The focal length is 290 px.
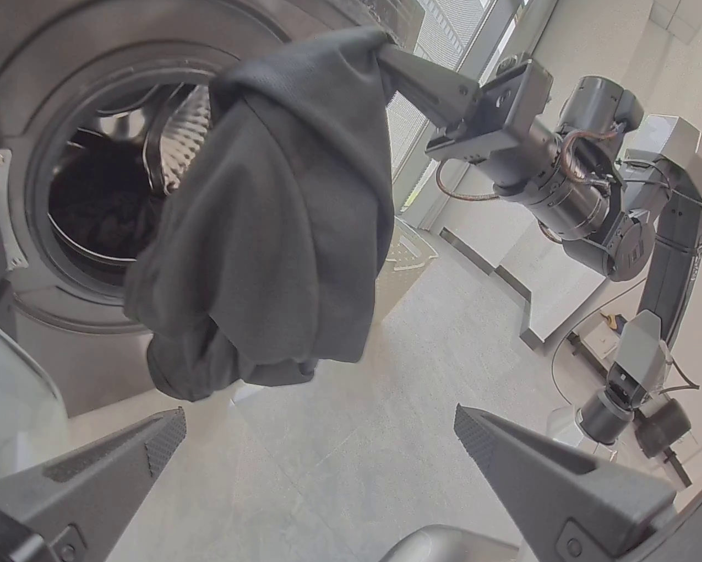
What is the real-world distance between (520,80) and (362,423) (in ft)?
2.633

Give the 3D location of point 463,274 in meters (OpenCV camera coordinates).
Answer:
(0.848, -0.043, 2.109)

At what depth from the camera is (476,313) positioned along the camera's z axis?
5.628 ft

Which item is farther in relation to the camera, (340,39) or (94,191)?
(94,191)

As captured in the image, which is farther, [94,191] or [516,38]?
[516,38]

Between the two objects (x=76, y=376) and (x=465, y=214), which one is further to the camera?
(x=465, y=214)

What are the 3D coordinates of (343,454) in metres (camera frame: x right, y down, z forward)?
(-0.010, 0.433, 0.651)

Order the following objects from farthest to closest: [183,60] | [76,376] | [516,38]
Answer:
1. [516,38]
2. [76,376]
3. [183,60]

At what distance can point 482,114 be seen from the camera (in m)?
0.154

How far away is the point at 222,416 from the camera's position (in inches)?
22.47

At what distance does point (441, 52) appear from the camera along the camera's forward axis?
1.397 meters

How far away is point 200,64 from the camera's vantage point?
8.01 inches

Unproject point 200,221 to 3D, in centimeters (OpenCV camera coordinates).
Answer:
(-7.8, -3.1, 13.3)

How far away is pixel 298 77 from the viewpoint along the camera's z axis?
118 millimetres

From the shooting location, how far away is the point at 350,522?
0.526 metres

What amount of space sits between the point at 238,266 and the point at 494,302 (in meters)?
2.209

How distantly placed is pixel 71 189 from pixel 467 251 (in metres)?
2.550

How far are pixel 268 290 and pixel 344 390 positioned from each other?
73.0cm

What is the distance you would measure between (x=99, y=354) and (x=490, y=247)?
2562 millimetres

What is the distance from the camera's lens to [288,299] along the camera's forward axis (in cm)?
15.1

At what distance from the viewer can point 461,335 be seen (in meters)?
1.417

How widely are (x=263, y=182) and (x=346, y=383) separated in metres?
0.785

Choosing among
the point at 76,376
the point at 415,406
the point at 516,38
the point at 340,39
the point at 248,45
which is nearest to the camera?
the point at 340,39
